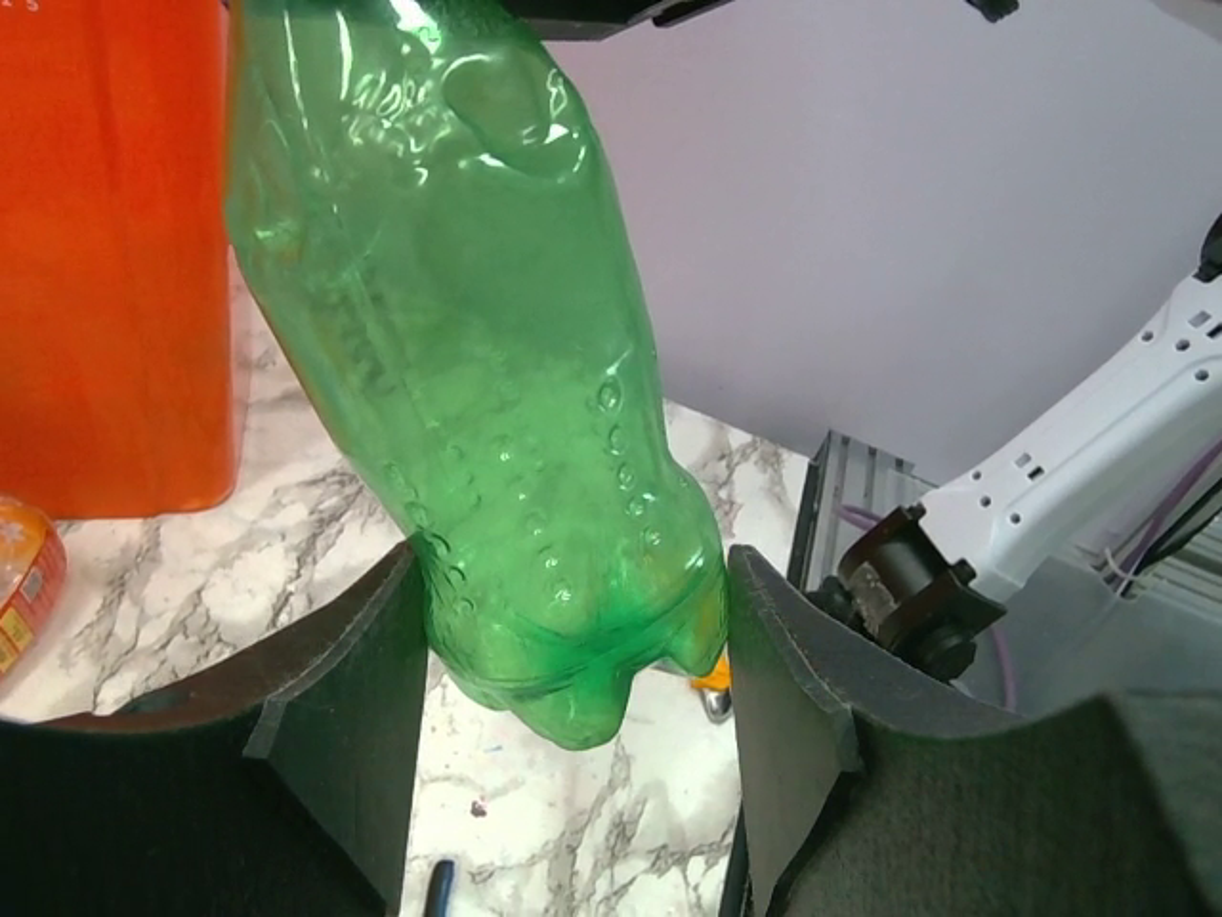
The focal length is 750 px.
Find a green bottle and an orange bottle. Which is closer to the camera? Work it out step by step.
Green bottle: at (422, 209), depth ≈ 10.4 cm
Orange bottle: at (121, 419), depth ≈ 43.1 cm
Compare the depths: 10.4 < 43.1
Closer: green bottle
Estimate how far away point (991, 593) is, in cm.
42.1
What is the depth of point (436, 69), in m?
0.101
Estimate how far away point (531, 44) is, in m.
0.106
